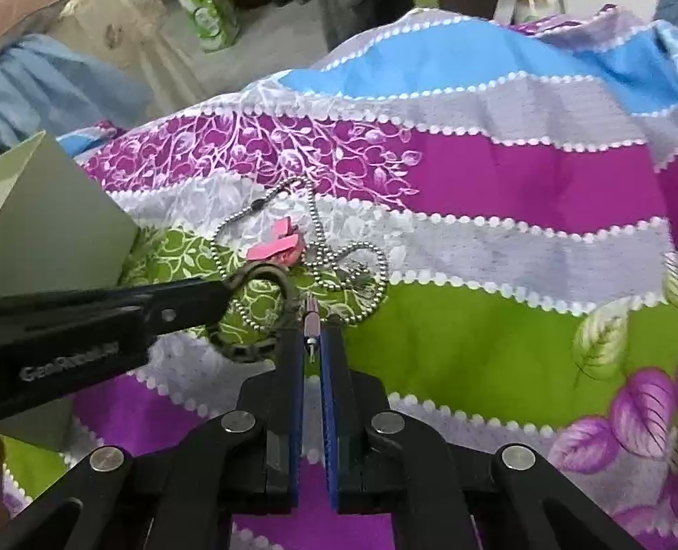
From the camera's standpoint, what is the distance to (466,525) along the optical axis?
57 mm

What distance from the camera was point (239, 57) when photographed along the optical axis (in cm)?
127.0

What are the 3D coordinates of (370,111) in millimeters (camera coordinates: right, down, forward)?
(23, -113, 277)

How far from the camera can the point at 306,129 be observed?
293 mm

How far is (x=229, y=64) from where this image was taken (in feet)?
4.125

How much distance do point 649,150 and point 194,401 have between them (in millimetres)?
316

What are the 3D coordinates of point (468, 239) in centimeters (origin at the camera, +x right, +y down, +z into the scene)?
(7.4, -1.9, 23.0)

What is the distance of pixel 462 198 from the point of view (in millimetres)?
245

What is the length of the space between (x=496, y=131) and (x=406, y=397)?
0.598ft

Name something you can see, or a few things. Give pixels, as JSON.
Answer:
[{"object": "slim metal pin", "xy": [311, 322]}]

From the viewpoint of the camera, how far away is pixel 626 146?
219 mm

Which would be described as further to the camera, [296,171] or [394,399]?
[296,171]

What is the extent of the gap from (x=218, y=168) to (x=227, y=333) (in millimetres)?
127

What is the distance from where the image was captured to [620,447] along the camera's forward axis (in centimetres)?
15.0

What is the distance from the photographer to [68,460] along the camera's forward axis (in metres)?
0.206

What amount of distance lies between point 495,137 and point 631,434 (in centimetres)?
20.1

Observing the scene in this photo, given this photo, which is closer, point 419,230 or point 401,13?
point 419,230

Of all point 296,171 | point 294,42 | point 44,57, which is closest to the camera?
point 296,171
